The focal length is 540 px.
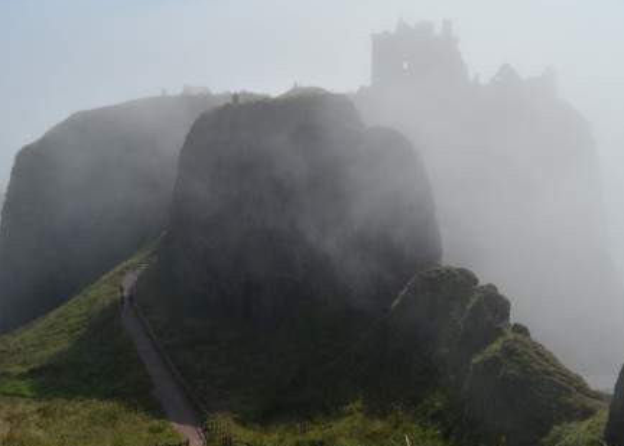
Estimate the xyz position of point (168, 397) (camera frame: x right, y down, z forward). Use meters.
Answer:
(-9.93, 12.02, 37.51)

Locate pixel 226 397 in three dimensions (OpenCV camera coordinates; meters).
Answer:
(-6.10, 12.31, 38.60)

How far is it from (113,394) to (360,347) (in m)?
17.8

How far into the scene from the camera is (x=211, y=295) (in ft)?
183

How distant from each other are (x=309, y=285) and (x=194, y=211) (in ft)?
59.1

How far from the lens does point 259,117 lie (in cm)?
5728

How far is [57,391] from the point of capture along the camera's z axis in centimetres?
3936

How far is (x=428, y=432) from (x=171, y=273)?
38774mm

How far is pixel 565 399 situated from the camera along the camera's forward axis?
86.7 feet

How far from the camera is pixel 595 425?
75.3ft

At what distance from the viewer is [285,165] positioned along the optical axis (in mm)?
54119

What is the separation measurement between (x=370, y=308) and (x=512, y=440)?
21.2 metres

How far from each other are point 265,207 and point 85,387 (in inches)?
914

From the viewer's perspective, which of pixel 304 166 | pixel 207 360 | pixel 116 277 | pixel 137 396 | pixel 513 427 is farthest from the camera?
pixel 116 277

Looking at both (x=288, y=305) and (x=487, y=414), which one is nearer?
(x=487, y=414)

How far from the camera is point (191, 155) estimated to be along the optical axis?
203ft

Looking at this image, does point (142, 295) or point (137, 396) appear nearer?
point (137, 396)

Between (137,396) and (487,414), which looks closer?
(487,414)

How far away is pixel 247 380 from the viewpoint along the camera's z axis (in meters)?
41.2

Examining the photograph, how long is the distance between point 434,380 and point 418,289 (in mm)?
7068

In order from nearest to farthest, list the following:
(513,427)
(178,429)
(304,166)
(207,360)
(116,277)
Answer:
(513,427), (178,429), (207,360), (304,166), (116,277)

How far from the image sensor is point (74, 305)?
6063 cm

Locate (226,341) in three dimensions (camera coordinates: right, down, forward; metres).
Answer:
(-7.75, 10.61, 48.92)
